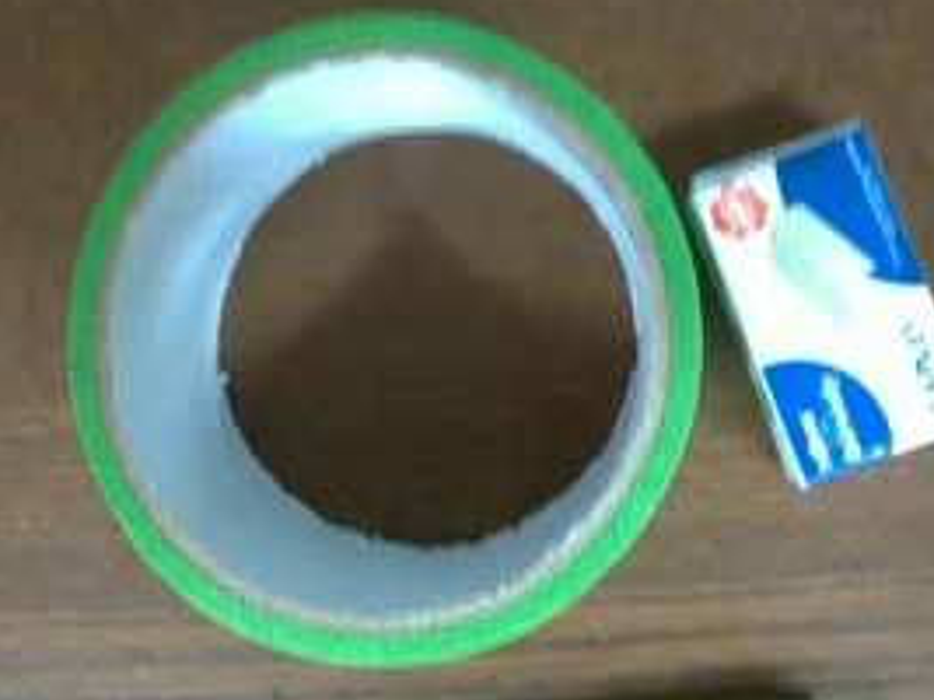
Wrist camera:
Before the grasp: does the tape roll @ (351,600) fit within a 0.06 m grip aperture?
No.
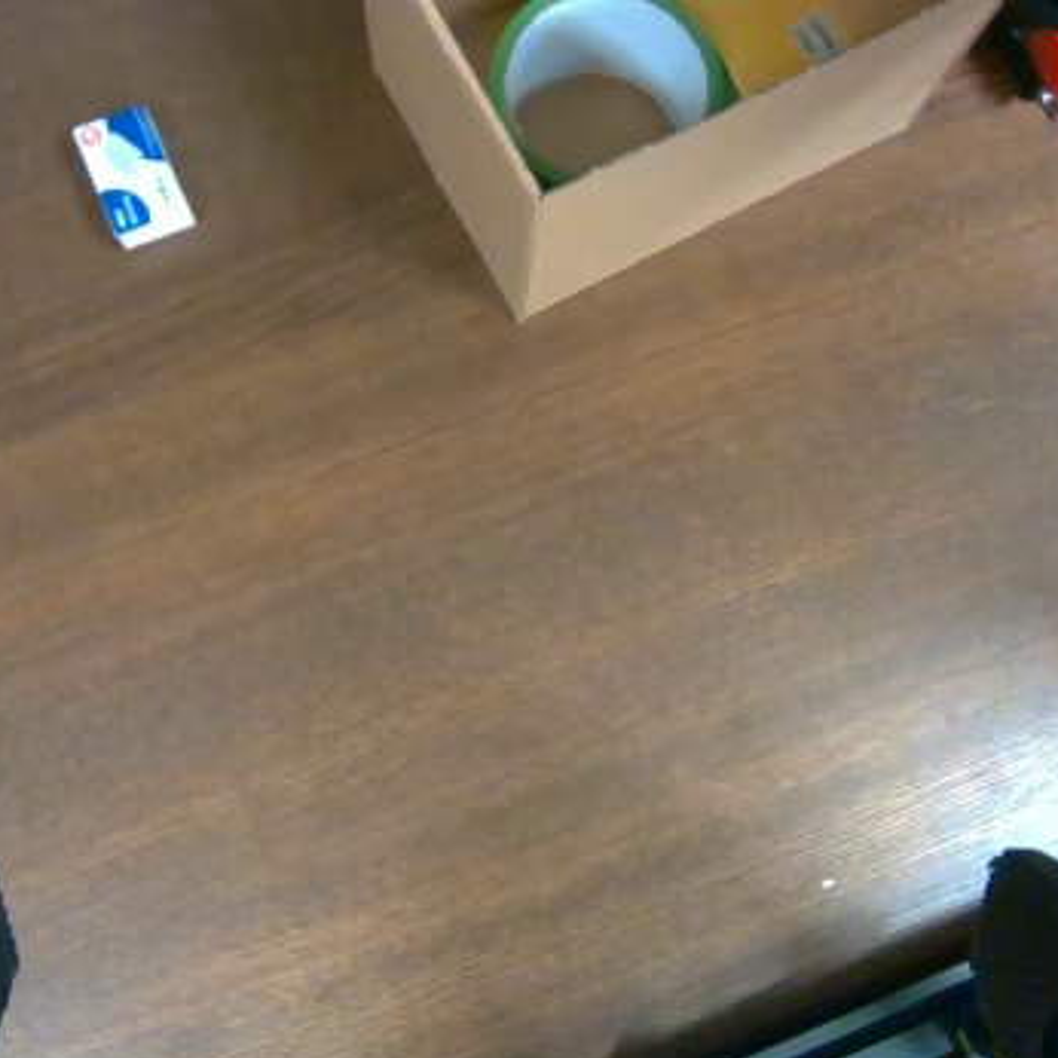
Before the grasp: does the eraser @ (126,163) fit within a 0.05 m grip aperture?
Yes.
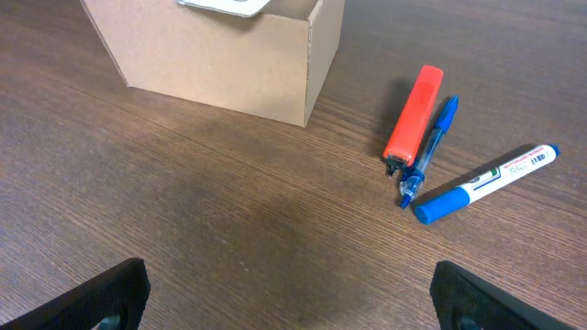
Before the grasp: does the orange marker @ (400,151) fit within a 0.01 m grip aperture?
No.
